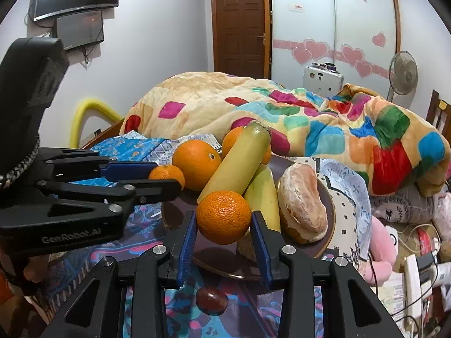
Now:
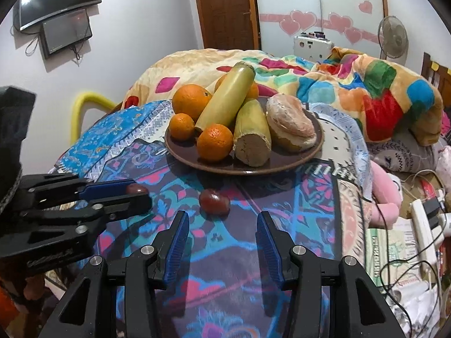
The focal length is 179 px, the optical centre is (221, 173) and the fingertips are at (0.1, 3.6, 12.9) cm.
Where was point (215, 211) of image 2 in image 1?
[211, 309]
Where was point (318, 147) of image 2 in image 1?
[328, 240]
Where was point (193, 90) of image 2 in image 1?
[197, 151]
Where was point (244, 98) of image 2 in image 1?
[257, 168]
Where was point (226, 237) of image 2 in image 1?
[220, 332]
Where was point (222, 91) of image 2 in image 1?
[232, 160]
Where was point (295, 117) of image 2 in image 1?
[312, 211]
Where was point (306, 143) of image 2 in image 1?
[316, 238]
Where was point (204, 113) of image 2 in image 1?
[210, 185]
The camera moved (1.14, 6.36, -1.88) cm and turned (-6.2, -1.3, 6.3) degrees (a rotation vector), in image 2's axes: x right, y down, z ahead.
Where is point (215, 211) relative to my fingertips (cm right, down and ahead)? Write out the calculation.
Match in image 1: (211, 309)
Lens distortion: too large to triangulate
Estimated depth ≈ 13.9 cm
Right of the camera = (x - centre x) × depth / focal length = (215 - 221) × 13.9 / 179 = -0.5 cm
Down from the camera = (y - centre y) × depth / focal length = (211 - 173) × 13.9 / 179 = 3.0 cm
Offset = (right, down, depth) - fingertips = (-0.5, 3.0, 13.9) - (0.1, 3.6, 12.9) = (-0.6, -0.6, 1.0) cm
Between the fingers? maybe
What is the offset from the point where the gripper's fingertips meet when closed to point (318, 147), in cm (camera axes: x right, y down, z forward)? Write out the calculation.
Match in image 1: (328, 240)
Lens distortion: too large to triangulate
Estimated depth ≈ 15.9 cm
Right of the camera ≈ 9.8 cm
Down from the camera ≈ -2.6 cm
Offset = (right, down, depth) - fingertips = (9.8, -2.6, 15.9) - (0.1, 3.6, 12.9) = (9.7, -6.2, 3.0) cm
Between the fingers? no
